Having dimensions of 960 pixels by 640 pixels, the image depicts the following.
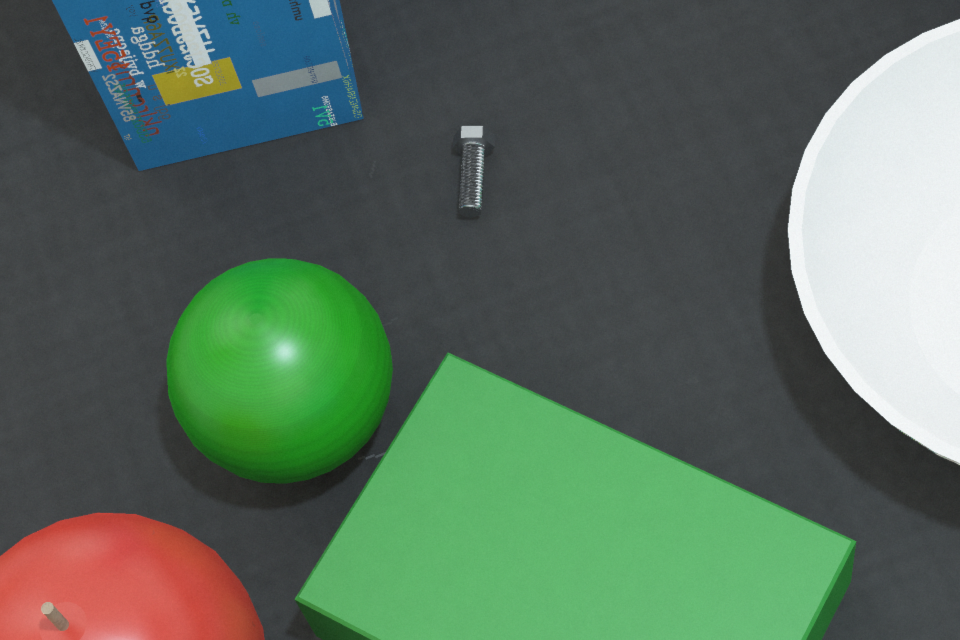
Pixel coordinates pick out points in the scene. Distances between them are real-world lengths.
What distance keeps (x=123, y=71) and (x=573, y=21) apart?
0.395ft

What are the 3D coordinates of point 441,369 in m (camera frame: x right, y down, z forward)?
(-0.009, 0.011, 0.453)

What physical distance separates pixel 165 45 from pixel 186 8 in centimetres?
1.4

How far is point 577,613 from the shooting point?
16.64 inches

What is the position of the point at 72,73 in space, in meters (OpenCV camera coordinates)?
(-0.110, -0.066, 0.537)

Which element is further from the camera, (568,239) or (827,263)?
(568,239)

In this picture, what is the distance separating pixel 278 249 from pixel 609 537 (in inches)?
4.96

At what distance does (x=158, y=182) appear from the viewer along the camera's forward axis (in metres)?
0.518

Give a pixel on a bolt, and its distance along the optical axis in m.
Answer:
(472, 166), 0.500 m

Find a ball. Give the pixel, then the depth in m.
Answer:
[279, 370], 0.433 m

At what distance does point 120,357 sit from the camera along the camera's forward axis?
0.495 m

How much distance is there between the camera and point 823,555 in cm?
42.2

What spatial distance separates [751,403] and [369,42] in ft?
0.477

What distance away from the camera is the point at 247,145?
0.519 meters

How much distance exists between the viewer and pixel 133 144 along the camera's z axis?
50.8 cm

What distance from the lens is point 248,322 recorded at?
436mm

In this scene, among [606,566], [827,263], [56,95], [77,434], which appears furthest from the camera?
[56,95]

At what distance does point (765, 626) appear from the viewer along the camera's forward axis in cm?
41.6

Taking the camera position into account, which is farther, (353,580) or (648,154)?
(648,154)
